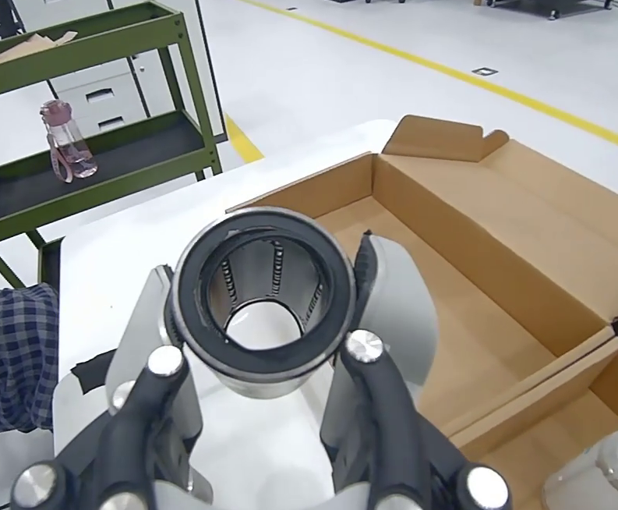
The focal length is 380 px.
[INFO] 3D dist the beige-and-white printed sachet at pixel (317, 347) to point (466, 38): Not in the image.
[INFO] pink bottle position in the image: (68, 143)
